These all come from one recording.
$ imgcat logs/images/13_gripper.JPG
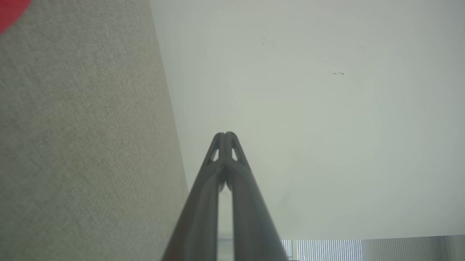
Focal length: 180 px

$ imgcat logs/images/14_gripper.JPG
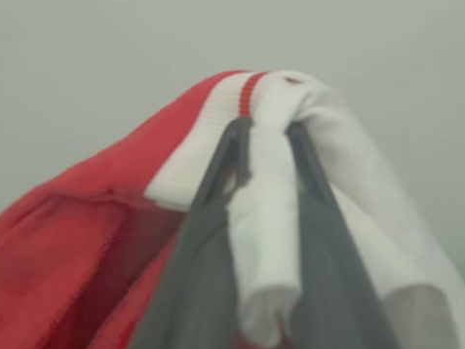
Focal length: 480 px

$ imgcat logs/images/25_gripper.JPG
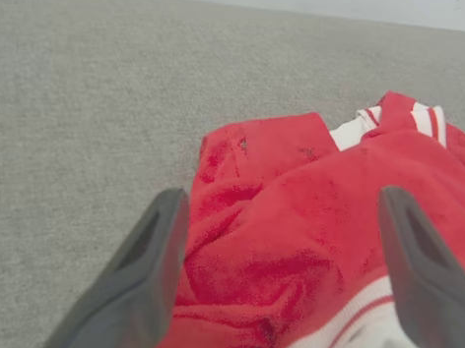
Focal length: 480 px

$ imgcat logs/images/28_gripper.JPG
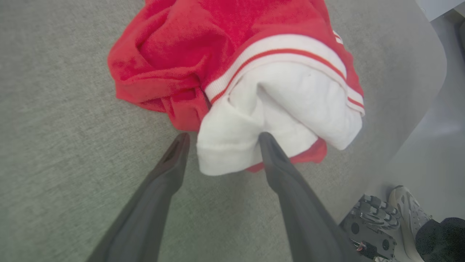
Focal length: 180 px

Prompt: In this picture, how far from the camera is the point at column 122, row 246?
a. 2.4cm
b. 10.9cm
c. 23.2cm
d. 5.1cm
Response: d. 5.1cm

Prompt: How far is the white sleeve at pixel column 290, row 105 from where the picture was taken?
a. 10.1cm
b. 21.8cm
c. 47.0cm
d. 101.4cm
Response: a. 10.1cm

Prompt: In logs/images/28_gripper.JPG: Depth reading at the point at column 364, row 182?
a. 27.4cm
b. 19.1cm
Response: b. 19.1cm

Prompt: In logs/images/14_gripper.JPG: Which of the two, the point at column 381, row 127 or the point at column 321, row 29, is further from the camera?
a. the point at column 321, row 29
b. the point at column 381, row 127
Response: b. the point at column 381, row 127

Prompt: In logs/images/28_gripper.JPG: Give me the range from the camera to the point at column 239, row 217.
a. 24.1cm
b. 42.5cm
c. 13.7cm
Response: c. 13.7cm

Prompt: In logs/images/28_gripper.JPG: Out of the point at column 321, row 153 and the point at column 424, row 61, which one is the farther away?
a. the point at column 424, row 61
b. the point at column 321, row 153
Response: a. the point at column 424, row 61

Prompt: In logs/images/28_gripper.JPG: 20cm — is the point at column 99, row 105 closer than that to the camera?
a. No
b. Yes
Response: b. Yes

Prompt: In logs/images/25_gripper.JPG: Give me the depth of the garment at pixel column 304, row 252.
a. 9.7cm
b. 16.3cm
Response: b. 16.3cm

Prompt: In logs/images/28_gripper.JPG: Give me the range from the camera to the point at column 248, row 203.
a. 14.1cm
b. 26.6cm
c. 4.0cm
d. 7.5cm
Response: a. 14.1cm

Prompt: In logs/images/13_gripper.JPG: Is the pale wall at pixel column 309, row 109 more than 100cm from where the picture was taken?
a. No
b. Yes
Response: a. No

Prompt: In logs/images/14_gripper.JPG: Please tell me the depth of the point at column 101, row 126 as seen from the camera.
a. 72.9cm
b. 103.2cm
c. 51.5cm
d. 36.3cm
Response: c. 51.5cm

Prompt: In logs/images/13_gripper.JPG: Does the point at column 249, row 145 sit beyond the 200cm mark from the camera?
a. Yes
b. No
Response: b. No

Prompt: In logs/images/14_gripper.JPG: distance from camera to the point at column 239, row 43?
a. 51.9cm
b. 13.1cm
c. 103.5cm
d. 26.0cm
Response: a. 51.9cm

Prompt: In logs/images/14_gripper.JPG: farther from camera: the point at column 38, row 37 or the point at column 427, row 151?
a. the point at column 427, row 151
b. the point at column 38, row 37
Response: a. the point at column 427, row 151

